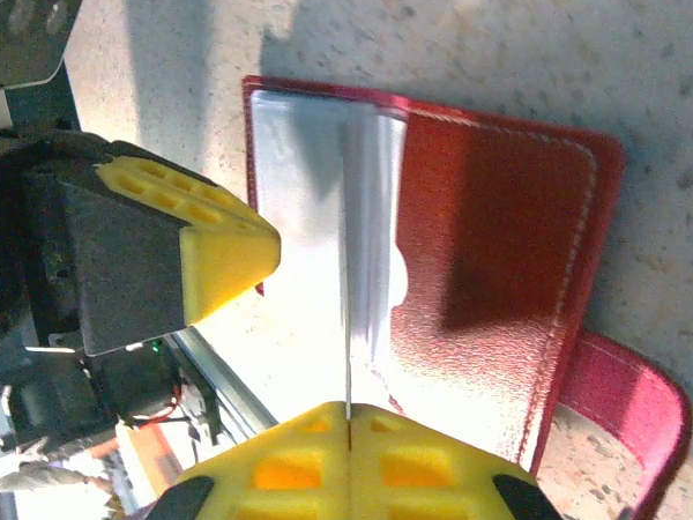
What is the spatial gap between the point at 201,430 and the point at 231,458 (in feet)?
1.37

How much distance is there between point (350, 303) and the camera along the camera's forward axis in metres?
0.16

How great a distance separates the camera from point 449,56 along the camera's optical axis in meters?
0.12

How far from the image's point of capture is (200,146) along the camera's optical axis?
0.26 metres

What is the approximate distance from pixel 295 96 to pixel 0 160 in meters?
0.09

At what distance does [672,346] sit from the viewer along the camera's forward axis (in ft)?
0.30

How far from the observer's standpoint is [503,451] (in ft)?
0.41

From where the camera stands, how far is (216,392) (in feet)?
1.28

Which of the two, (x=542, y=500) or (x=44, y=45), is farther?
(x=44, y=45)

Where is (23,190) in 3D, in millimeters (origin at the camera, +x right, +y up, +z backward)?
(-94, 20, -129)

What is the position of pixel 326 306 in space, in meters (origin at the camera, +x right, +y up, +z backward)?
(-0.009, -0.020, -0.194)

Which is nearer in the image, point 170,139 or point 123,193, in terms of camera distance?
point 123,193

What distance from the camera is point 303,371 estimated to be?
236 mm

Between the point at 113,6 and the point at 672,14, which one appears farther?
the point at 113,6

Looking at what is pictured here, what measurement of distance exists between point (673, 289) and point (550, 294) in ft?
0.08

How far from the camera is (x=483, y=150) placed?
0.10 metres

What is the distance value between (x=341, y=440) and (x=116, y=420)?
1.313 ft

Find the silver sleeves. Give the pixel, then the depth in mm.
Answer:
[302,197], 175 mm
